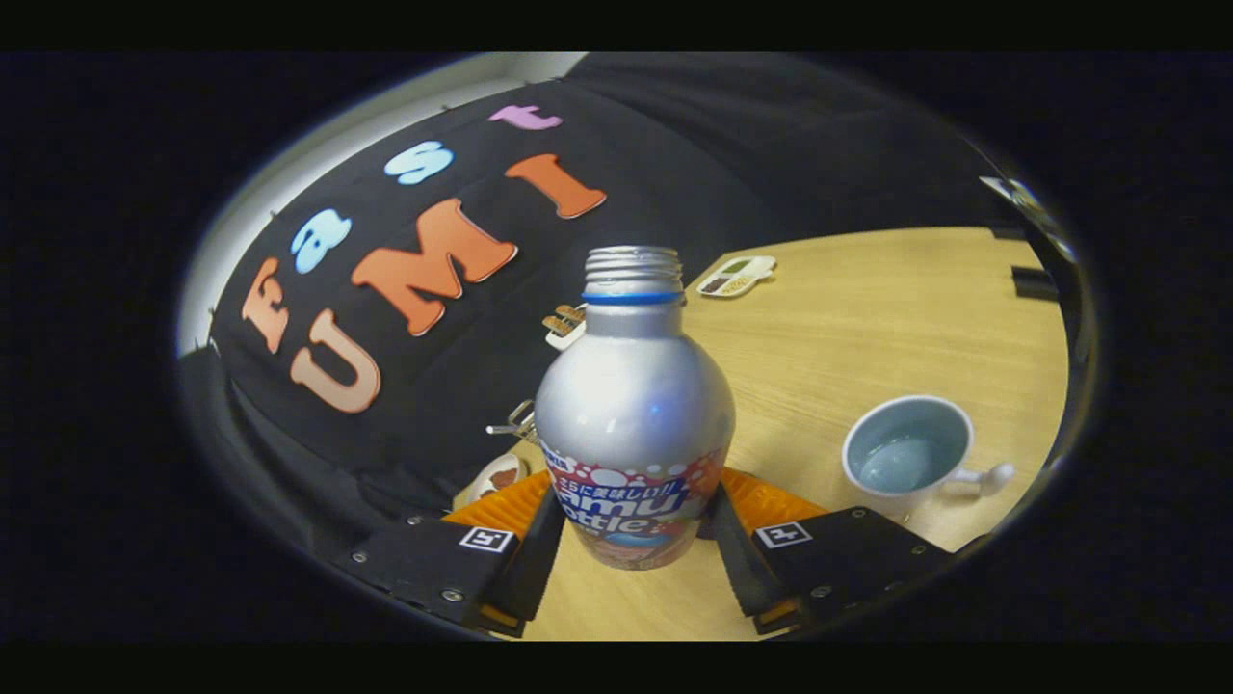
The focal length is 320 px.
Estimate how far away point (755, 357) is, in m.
0.322
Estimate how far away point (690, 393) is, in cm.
8.3
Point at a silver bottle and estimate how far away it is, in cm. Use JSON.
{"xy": [636, 413], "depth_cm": 7.9}
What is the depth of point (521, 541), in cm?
7.7
